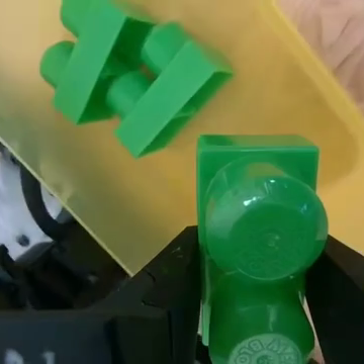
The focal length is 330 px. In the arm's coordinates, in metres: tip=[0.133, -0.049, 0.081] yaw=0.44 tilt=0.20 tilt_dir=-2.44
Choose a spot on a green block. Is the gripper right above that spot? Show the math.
Green block: pixel (258, 216)
Spot straight below the gripper: (249, 242)
Offset right in the picture ≈ 0.004 m
Offset up in the picture ≈ 0.027 m
Picture right, in the arm's axes = (cos(yaw), sin(yaw)) = (cos(0.44), sin(0.44)) = (0.905, 0.426)
Picture up, in the arm's axes = (-sin(yaw), cos(yaw)) = (-0.426, 0.905)
Move = offset right × picture right + offset up × picture up = 0.004 × (0.905, 0.426) + 0.027 × (-0.426, 0.905) = (-0.008, 0.026) m
Target = tip + move = (0.133, -0.049) + (-0.008, 0.026) = (0.125, -0.023) m
Length of the move = √((-0.008)² + 0.026²) = 0.027 m
Lined up (within 0.02 m)? 0.027 ≥ 0.02, so no
